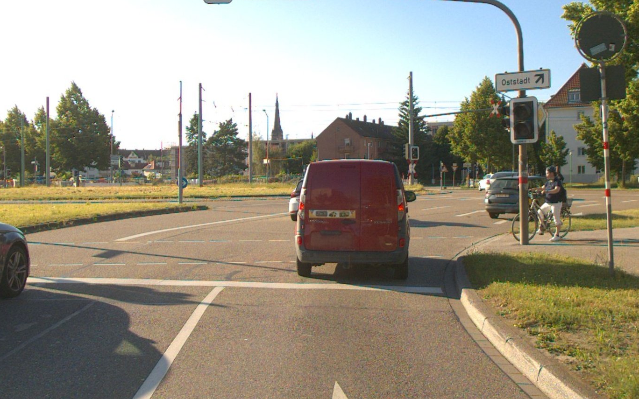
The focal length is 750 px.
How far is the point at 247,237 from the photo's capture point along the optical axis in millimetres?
18024

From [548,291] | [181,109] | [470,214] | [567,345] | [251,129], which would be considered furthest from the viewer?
[251,129]

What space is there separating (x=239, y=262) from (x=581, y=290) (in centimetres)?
618

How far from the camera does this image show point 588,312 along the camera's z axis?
7667mm

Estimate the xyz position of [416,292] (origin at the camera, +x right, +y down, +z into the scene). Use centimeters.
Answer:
(130, 119, 1015)

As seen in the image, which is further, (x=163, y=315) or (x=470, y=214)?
(x=470, y=214)

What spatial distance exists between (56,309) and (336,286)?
3.82m

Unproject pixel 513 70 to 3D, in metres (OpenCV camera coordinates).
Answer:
(4.38, -2.78, 17.05)

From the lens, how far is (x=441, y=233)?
19857 millimetres

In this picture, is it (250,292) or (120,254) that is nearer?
(250,292)

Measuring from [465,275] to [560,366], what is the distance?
5.26m

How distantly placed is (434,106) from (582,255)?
150ft

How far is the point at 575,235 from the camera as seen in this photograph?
18.2 metres

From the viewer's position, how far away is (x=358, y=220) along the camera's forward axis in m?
10.9

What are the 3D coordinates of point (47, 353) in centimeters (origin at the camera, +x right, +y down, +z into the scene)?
(-235, 126, 650)

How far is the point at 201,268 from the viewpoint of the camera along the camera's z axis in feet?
40.2

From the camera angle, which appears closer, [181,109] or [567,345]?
[567,345]

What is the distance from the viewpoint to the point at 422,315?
8.53 metres

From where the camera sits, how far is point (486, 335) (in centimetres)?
758

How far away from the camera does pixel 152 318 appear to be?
8045 mm

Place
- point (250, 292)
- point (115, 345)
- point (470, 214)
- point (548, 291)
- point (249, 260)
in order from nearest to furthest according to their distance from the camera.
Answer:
1. point (115, 345)
2. point (548, 291)
3. point (250, 292)
4. point (249, 260)
5. point (470, 214)

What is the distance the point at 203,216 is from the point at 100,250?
11.2 m

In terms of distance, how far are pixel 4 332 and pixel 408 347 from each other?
12.6ft
